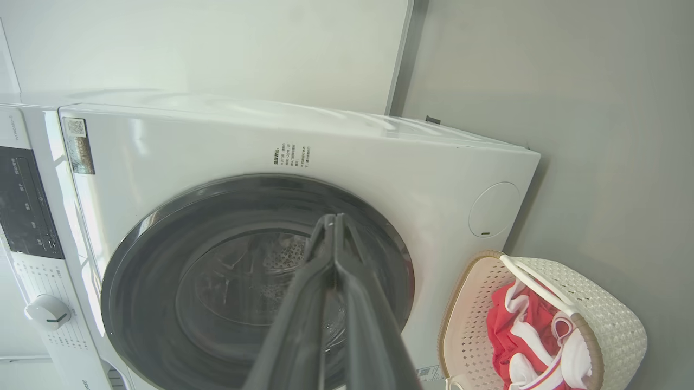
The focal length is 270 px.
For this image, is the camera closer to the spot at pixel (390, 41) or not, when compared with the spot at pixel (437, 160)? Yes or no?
No.

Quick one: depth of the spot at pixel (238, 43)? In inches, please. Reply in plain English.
It's about 32.9 inches away.

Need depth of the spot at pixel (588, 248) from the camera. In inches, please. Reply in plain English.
Looks like 16.7 inches.

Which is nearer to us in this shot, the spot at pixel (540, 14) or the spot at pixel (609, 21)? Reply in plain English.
The spot at pixel (609, 21), it seems.

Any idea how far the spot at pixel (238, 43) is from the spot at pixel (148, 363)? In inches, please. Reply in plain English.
Approximately 35.0 inches.

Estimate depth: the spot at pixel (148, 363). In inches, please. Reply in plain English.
16.9 inches or so.

